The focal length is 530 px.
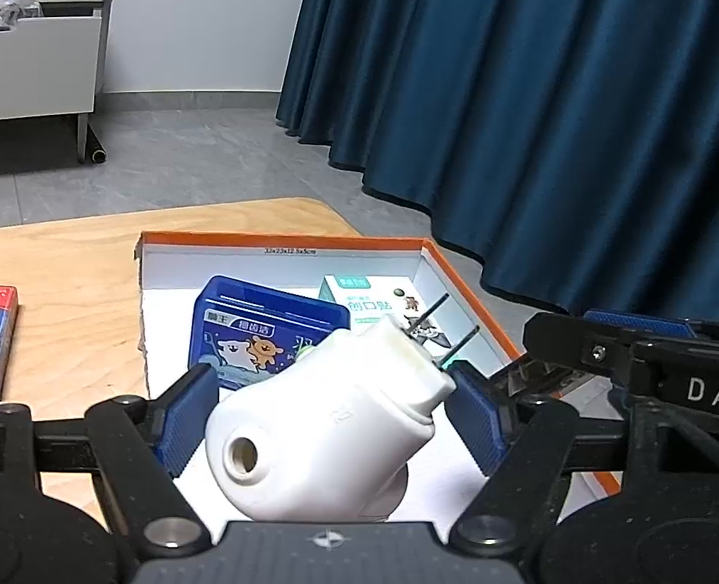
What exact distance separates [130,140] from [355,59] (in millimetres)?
686

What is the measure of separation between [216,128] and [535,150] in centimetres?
99.8

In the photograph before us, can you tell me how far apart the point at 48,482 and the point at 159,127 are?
1.46m

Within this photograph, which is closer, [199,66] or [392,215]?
[392,215]

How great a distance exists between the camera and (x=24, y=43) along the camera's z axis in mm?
850

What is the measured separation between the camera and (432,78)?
4.059 ft

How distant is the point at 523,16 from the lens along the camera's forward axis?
992 millimetres

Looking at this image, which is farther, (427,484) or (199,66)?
(199,66)

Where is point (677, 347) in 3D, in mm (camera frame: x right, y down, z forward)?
(81, 15, 117)

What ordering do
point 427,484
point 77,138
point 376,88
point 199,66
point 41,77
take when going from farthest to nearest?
1. point 199,66
2. point 376,88
3. point 77,138
4. point 41,77
5. point 427,484

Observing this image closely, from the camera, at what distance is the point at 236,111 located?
1.73 metres

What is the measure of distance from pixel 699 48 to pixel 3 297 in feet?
3.47

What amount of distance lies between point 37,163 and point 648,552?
142.1cm

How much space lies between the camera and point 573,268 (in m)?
1.07

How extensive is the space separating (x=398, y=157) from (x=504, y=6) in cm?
48.7

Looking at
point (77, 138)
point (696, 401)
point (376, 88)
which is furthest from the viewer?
point (376, 88)

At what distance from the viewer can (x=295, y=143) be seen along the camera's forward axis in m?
1.61

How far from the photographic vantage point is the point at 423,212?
4.727ft

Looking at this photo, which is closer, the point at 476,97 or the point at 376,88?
the point at 476,97

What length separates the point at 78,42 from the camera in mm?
927

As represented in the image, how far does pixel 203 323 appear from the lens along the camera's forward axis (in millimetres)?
274

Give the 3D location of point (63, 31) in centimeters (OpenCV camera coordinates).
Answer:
(-61.9, -54.2, 89.1)

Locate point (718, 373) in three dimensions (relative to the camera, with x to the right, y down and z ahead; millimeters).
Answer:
(83, 20, 101)
